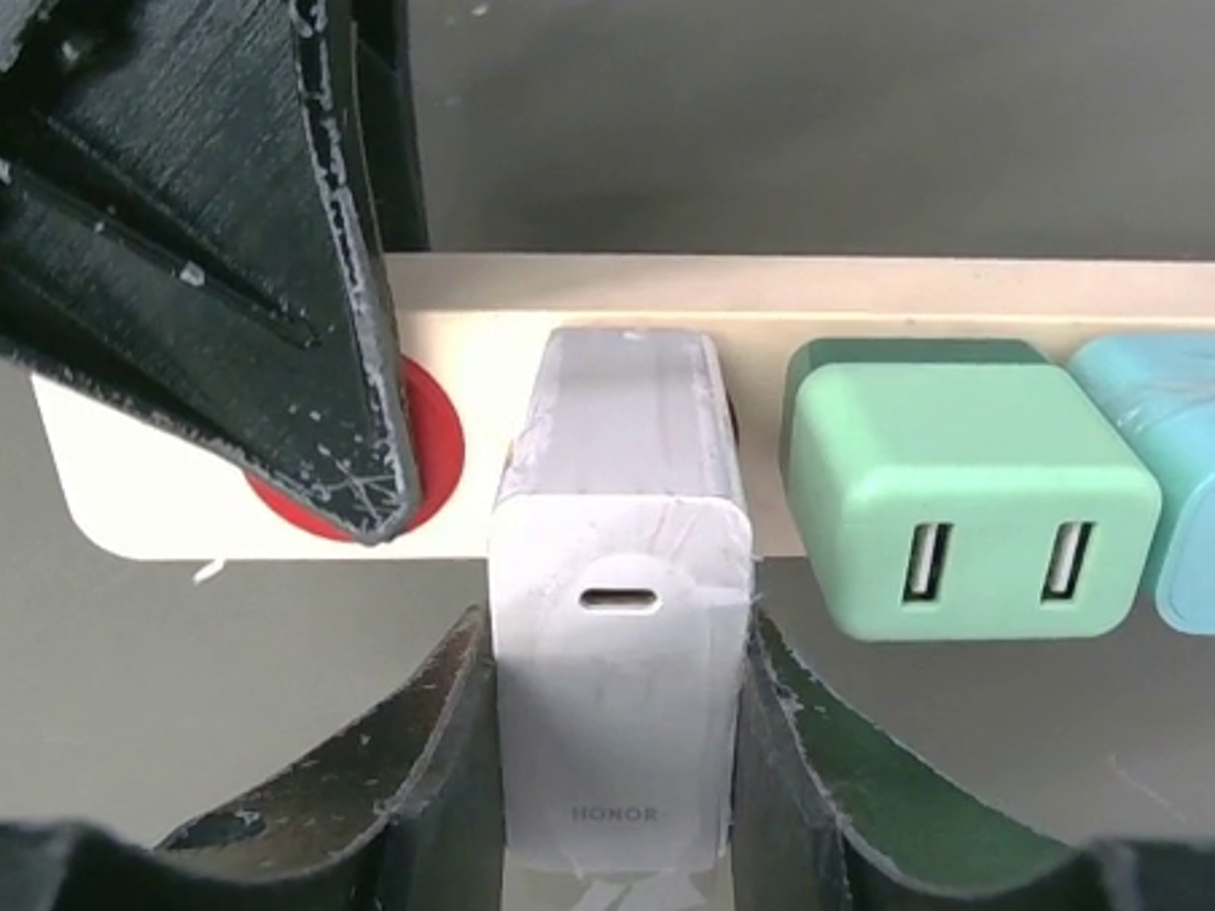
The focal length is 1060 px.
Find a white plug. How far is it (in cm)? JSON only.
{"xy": [619, 549], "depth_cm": 11.6}
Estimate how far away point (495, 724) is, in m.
0.123
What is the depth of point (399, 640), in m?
0.243
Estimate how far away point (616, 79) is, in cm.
23.2
